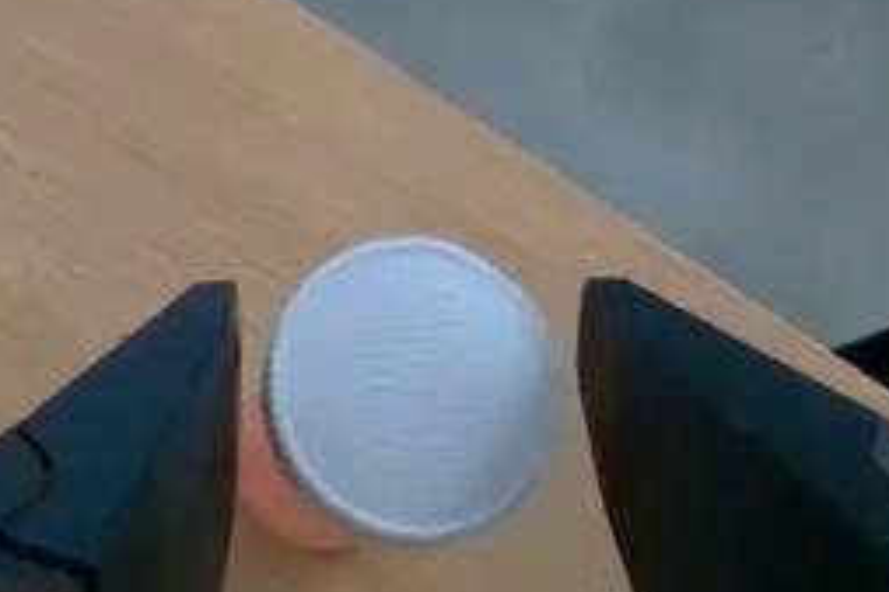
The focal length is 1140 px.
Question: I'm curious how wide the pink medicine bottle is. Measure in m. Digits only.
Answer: 0.025

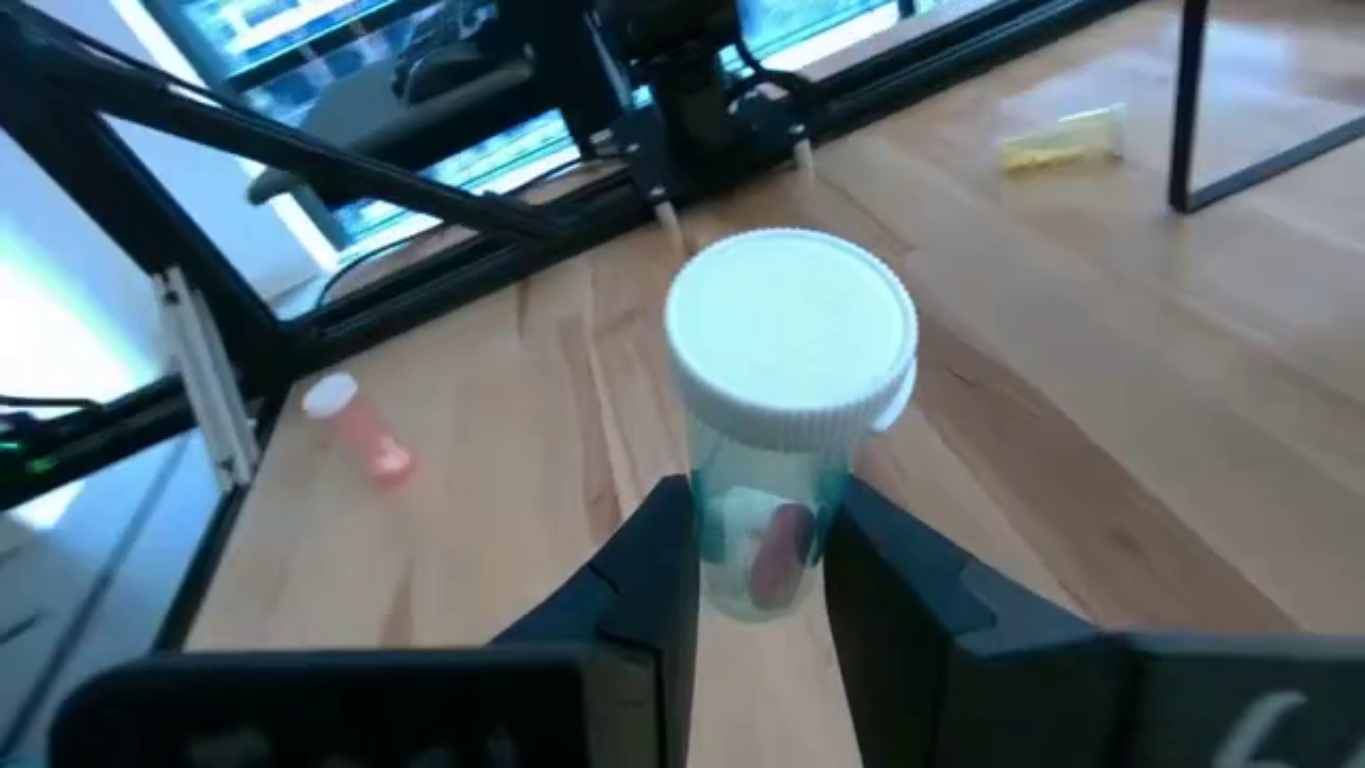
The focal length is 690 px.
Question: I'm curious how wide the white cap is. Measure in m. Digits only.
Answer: 0.023

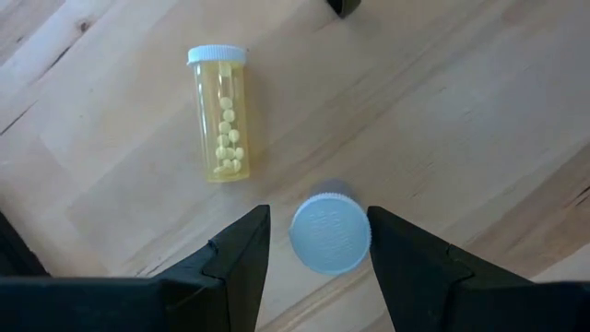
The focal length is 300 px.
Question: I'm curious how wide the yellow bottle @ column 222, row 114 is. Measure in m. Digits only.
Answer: 0.024

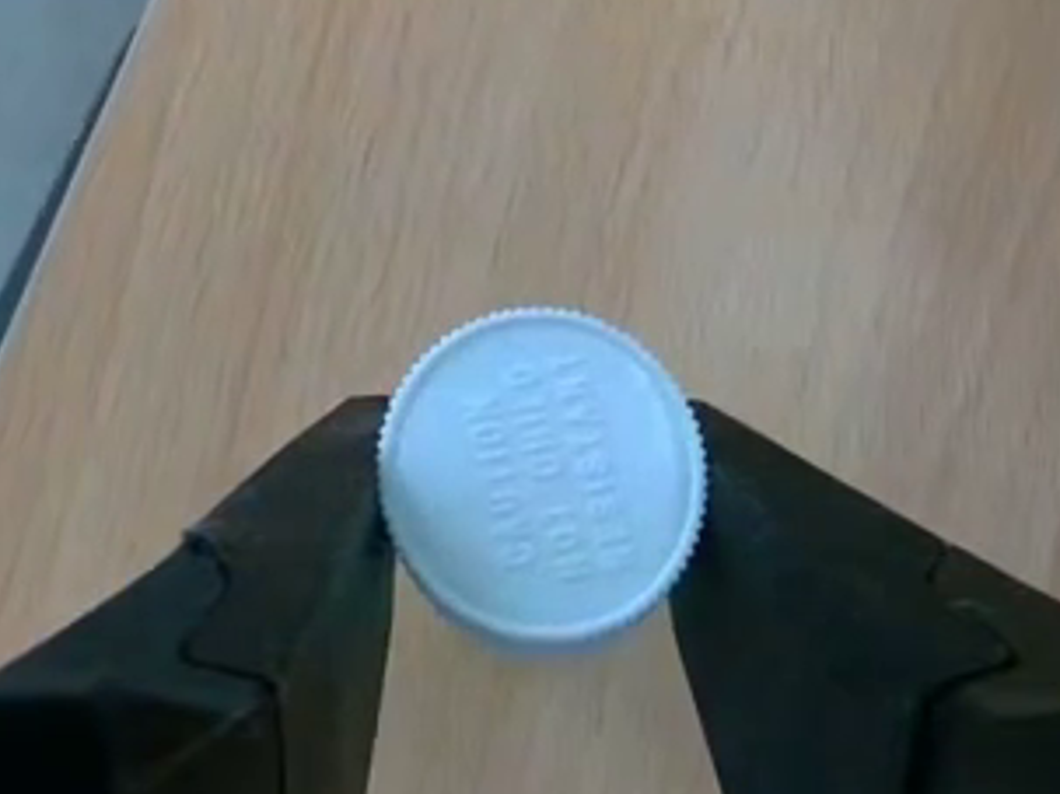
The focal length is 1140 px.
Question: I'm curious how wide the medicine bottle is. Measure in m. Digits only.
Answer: 0.025

